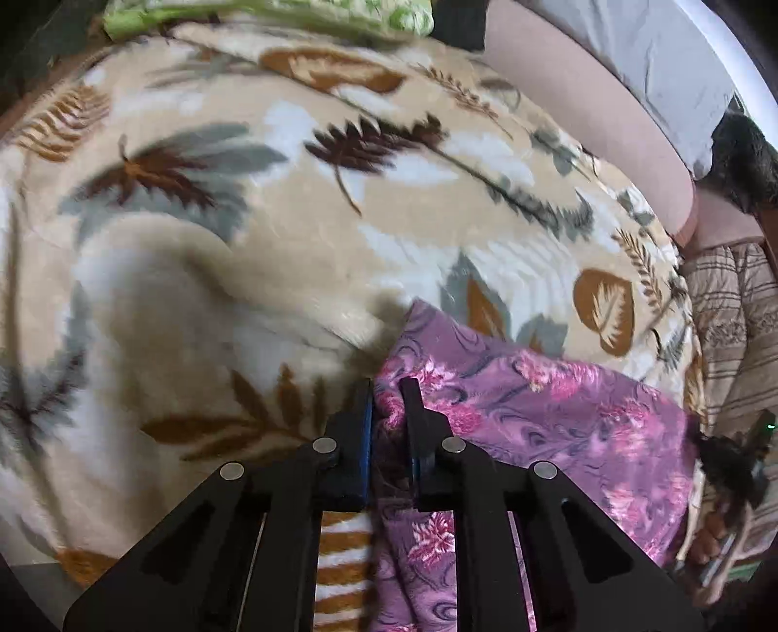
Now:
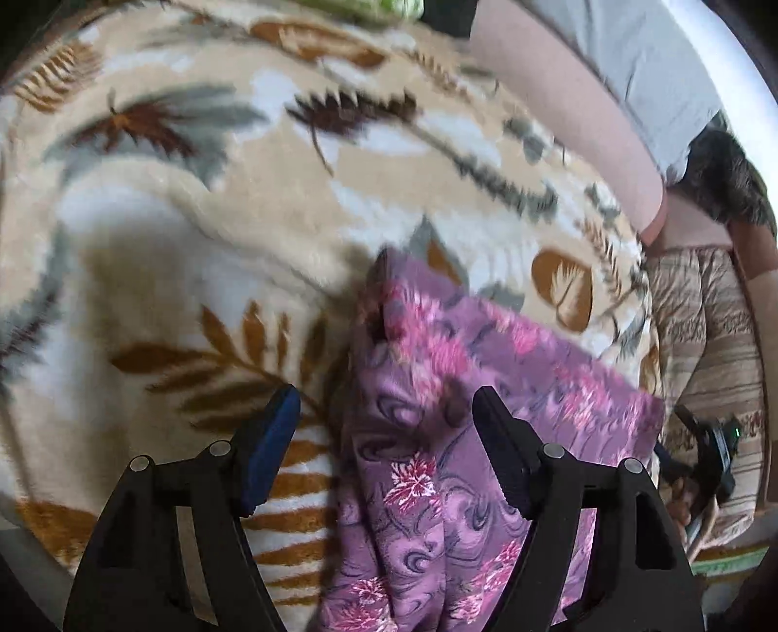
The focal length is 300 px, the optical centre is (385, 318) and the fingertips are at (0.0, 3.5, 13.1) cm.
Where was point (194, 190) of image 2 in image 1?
[214, 245]
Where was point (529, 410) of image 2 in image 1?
[570, 453]
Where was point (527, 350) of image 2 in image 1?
[565, 396]
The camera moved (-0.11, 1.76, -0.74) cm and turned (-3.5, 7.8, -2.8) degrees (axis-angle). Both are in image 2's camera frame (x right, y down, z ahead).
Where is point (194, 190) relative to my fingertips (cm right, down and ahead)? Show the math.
Same point in image 1: (214, 245)
Lens distortion: too large to triangulate
Depth by eye ≈ 11.1 cm
Right of the camera ≈ -9.1 cm
Down from the camera ≈ -6.0 cm
From the fingertips = (right, down, depth) - fingertips = (-9.1, -6.0, 11.1) - (0.0, 3.5, 13.1) = (-9.1, -9.5, -2.0) cm
Between the fingers? no
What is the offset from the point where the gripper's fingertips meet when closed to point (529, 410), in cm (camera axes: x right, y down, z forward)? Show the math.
Same point in image 1: (570, 453)
Lens distortion: too large to triangulate
Depth by eye ≈ 16.3 cm
Right of the camera ≈ 8.9 cm
Down from the camera ≈ 5.6 cm
From the fingertips = (right, down, depth) - fingertips = (8.9, 5.6, 16.3) - (0.0, 3.5, 13.1) = (8.9, 2.1, 3.2) cm
Between the fingers? no
